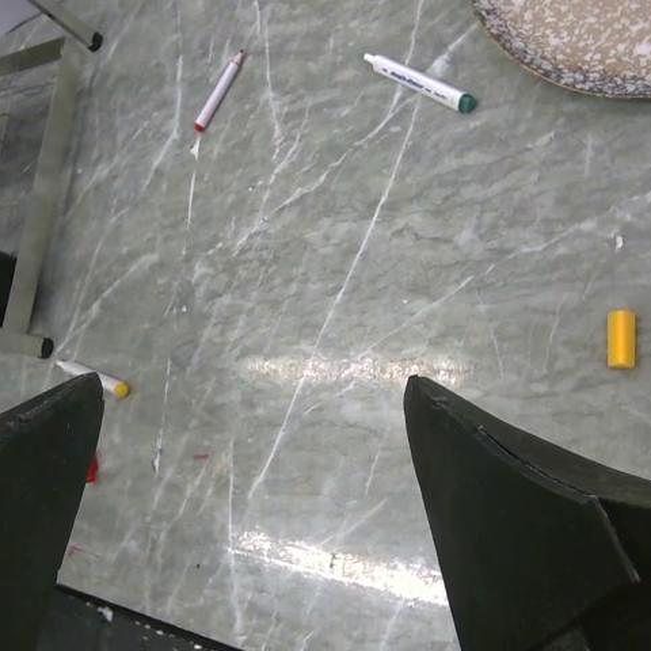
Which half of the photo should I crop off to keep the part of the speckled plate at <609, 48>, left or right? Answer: left
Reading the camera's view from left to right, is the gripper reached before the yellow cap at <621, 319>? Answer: yes
